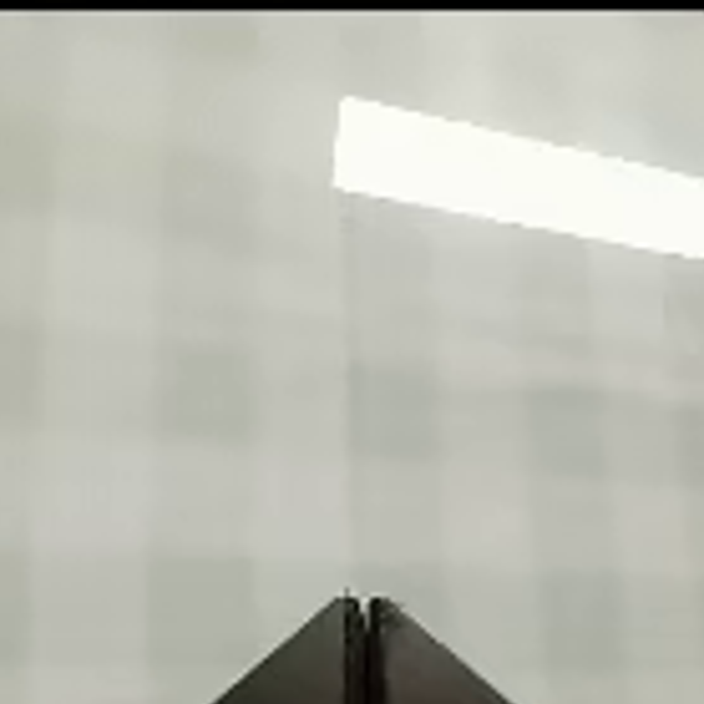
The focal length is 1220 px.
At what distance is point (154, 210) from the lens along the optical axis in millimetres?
458

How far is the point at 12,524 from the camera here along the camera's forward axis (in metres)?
0.396

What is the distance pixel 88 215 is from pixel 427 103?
0.162 meters

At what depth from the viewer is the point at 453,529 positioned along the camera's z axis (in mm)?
457

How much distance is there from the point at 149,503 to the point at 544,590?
6.12 inches

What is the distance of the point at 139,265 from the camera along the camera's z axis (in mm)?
448

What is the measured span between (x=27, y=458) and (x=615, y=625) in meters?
0.231

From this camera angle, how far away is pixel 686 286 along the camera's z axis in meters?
0.545

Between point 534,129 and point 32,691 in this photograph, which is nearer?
point 32,691

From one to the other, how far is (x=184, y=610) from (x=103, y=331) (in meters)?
0.103

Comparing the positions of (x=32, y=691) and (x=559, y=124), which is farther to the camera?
(x=559, y=124)

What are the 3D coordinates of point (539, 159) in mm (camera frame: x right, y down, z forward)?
(82, -84, 542)

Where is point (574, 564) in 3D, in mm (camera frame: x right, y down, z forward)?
(87, 83, 471)

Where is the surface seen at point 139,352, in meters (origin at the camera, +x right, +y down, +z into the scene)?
(-0.075, 0.000, 0.436)

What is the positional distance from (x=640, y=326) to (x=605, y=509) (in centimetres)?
8.7

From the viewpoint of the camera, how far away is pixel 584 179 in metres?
0.547

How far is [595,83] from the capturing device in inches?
22.54

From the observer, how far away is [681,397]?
52.1 cm

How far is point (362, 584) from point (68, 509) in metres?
0.107

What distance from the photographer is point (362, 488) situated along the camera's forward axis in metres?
0.448
